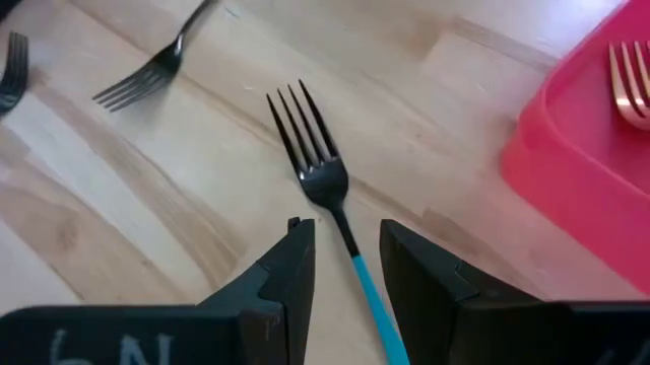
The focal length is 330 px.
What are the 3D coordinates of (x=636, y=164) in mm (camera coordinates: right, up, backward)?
(150, 8, -157)

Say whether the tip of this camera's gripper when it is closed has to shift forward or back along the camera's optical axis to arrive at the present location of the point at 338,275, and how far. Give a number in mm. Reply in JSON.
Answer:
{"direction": "forward", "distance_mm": 57}

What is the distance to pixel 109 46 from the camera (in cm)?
23.7

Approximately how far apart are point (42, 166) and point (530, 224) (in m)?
0.294

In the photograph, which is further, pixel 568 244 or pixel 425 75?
pixel 425 75

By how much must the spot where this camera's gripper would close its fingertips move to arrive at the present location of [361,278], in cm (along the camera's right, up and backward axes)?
(0.8, -2.9, -5.4)

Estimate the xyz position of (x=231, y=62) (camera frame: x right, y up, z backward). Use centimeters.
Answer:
(-6.0, 7.8, -21.5)

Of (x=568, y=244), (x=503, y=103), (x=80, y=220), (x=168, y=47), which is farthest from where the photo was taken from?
(x=168, y=47)

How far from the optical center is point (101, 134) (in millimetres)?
217

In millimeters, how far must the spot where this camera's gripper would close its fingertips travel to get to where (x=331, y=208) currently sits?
67

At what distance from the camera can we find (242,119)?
20.1 cm

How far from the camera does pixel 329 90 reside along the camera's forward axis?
19.7 centimetres

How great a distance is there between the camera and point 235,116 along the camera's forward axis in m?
0.203

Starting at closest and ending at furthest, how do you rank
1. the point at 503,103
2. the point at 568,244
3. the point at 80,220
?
1. the point at 568,244
2. the point at 503,103
3. the point at 80,220

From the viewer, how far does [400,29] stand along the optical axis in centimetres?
20.0

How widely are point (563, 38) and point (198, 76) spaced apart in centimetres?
21.7

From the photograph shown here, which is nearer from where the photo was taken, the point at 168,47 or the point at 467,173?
the point at 467,173

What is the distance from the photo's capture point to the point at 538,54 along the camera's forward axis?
0.593ft

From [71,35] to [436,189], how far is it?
28.3cm

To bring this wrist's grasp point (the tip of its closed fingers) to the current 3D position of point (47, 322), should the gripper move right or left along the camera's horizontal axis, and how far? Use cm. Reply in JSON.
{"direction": "left", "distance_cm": 4.0}

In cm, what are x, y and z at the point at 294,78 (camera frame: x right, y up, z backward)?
(-1.8, 6.3, -20.3)

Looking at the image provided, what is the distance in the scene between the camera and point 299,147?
189 mm

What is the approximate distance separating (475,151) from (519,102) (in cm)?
3.7

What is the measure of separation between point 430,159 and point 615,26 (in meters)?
0.117

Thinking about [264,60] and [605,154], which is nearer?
[605,154]

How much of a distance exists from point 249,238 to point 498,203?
0.425 feet

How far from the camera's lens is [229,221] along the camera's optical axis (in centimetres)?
18.4
